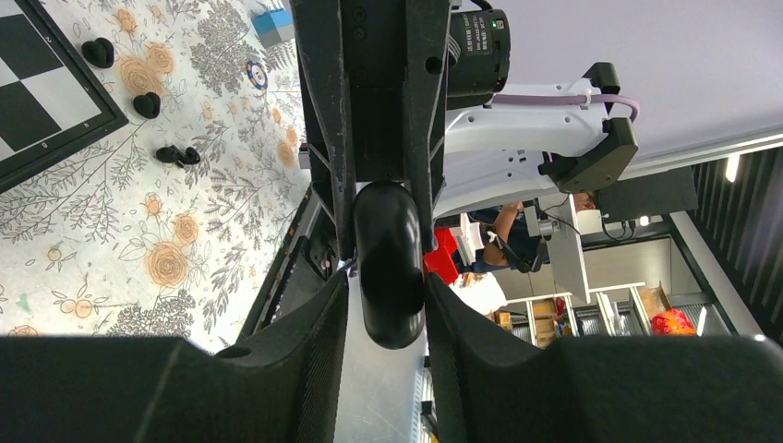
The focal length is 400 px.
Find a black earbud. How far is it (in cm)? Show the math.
Position in the image: (170, 154)
Edge pixels: (156, 153), (199, 158)
Size in pixels = sqrt((199 - 156)**2 + (158 - 153)**2) = 43 px
Actual size ~ 4.0 cm
Depth = focal length * actual size / size in pixels = 400 * 4.0 / 43 = 37.2 cm
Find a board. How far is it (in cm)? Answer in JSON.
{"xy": [61, 114], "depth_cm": 27.3}
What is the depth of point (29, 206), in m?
0.26
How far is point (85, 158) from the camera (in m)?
0.30
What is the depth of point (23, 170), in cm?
24.4
